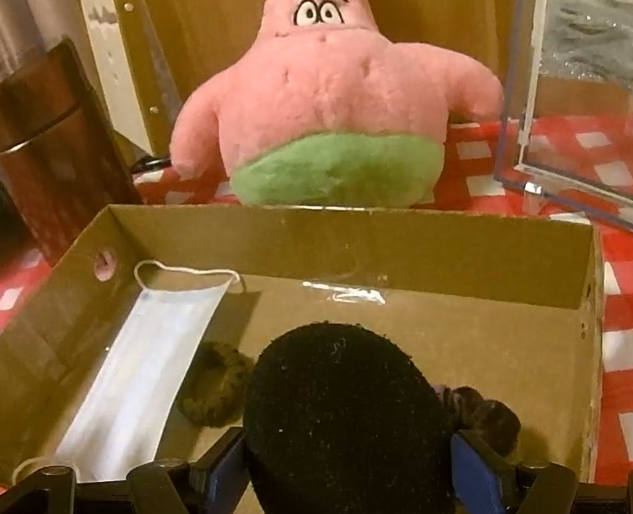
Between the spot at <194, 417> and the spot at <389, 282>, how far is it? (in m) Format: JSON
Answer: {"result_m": 0.142}
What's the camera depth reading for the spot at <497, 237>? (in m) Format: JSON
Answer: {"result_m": 0.266}
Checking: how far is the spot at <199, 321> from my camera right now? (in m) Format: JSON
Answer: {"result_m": 0.326}
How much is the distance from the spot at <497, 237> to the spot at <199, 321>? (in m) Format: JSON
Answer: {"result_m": 0.188}
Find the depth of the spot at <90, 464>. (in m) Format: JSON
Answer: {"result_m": 0.273}
